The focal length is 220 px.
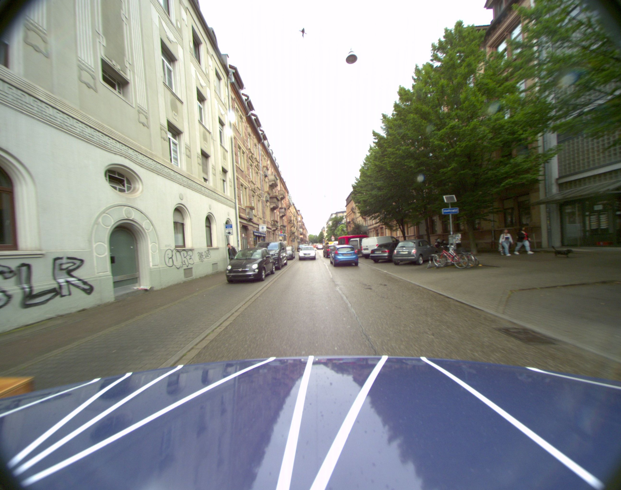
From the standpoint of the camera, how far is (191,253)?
36.2ft

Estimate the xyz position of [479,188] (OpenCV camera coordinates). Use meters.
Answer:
(10.82, -3.77, 14.06)

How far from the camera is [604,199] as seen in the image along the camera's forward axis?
1055 centimetres

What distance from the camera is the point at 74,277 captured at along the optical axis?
5.63 metres

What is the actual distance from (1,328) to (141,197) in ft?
16.7

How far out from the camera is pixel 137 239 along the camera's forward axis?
7.90m

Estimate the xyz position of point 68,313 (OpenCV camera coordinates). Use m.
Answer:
(-5.99, 1.63, 5.36)

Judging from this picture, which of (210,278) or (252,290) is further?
(210,278)

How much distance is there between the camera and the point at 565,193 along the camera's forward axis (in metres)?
12.1

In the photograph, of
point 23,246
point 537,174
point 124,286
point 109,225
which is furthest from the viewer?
point 537,174

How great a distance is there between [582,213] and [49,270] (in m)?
21.4

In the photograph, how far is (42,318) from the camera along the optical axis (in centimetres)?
486

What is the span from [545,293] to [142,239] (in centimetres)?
1274

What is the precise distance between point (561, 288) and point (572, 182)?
10.0m

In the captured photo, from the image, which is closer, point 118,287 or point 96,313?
point 96,313

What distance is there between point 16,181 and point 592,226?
69.9ft

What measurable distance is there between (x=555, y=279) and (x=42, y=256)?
14249 millimetres

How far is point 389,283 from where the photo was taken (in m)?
8.69

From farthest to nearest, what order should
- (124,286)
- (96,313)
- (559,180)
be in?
(559,180), (124,286), (96,313)

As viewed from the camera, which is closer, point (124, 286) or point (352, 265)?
point (124, 286)

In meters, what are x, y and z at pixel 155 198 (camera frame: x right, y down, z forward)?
(-6.24, -1.94, 8.72)

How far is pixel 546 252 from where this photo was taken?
1126cm

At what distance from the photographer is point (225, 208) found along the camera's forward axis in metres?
15.6
